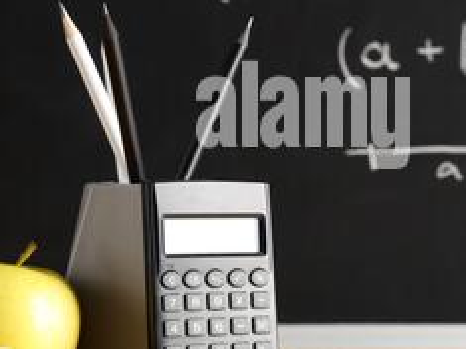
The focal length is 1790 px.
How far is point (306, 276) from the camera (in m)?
1.096
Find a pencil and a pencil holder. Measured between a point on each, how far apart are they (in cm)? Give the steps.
Pencil: at (96, 92), depth ≈ 86.6 cm
Pencil holder: at (145, 288), depth ≈ 82.7 cm
Gap in the image plane ≈ 9.6 cm
Depth gap = 86.6 − 82.7 = 3.9 cm
Straight-line distance = √(gap in the image plane² + depth gap²) = √(9.6² + 3.9²) = 10.4 cm
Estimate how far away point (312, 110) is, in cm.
110.5
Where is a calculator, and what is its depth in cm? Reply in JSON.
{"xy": [213, 292], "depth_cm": 83.7}
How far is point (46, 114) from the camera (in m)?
1.103
